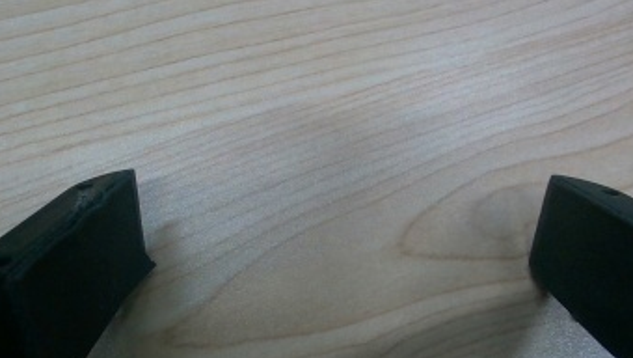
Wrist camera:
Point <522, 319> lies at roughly 9.3 cm from the camera.
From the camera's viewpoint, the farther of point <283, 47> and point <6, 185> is point <283, 47>.
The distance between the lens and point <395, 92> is 11.8 cm.
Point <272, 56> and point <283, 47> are 0.5 cm apart.
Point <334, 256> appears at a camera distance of 9.7 cm.
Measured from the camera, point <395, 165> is 10.8 cm away.
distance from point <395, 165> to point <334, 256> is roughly 3.0 cm
